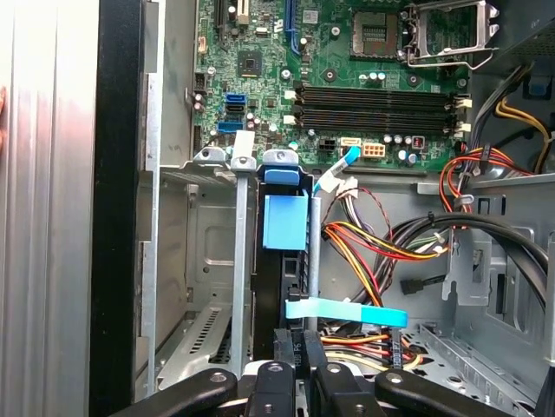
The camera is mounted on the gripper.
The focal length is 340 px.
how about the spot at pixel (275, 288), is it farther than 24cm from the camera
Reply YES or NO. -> NO.
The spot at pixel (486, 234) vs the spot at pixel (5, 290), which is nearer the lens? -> The spot at pixel (486, 234).
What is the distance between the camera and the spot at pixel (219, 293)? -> 32.6cm.
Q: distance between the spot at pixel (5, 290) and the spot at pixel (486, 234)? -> 44.1cm.
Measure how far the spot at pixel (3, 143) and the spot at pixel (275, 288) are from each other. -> 32.2cm.
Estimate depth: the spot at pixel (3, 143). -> 32.6cm.
